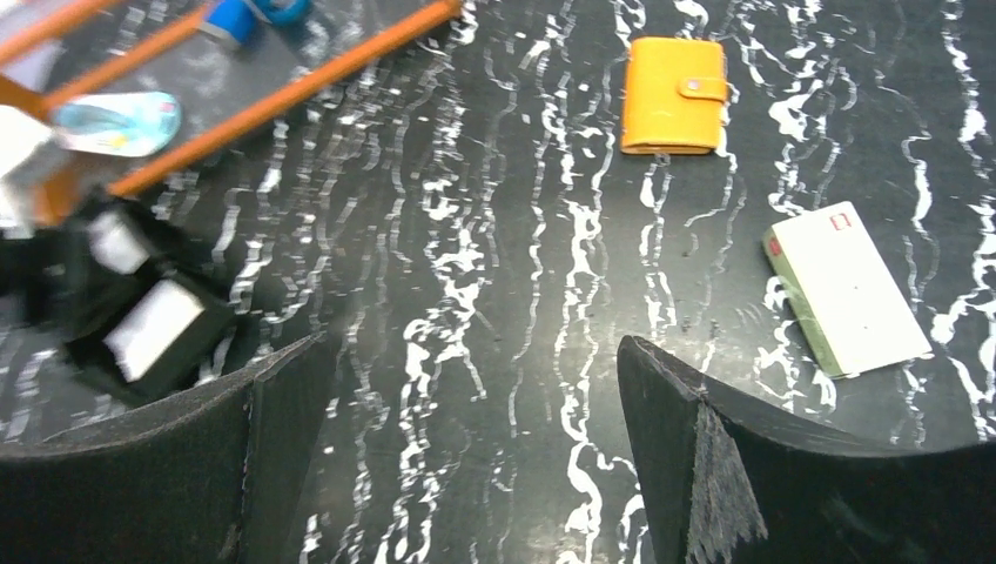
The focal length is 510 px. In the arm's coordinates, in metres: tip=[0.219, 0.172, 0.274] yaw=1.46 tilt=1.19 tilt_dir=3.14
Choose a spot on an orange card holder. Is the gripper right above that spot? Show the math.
Orange card holder: pixel (675, 71)
Spot straight below the gripper: (575, 408)
Offset right in the image ≈ 0.102 m
Offset up in the image ≈ 0.273 m
Image right, in the arm's axes = (cos(yaw), sin(yaw)) = (cos(1.46), sin(1.46)) = (0.111, 0.994)
Image up, in the arm's axes = (-sin(yaw), cos(yaw)) = (-0.994, 0.111)
Move = offset right * image right + offset up * image up = 0.102 * (0.111, 0.994) + 0.273 * (-0.994, 0.111) = (-0.260, 0.132) m
Target = tip + move = (0.219, 0.172) + (-0.260, 0.132) = (-0.041, 0.304) m
Distance to move = sqrt((-0.260)^2 + 0.132^2) = 0.292 m
Lined up (within 0.02 m)? 0.292 >= 0.02, so no
